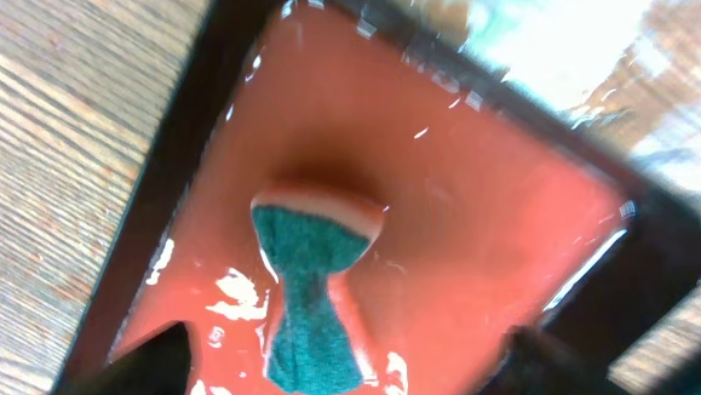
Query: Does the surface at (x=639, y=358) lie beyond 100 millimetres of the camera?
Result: yes
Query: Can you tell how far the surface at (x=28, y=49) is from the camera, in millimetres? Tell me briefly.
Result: The camera is separated from the surface at (x=28, y=49) by 166 millimetres.
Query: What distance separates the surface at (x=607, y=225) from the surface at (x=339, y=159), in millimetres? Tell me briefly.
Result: As the crow flies, the surface at (x=607, y=225) to the surface at (x=339, y=159) is 121 millimetres.
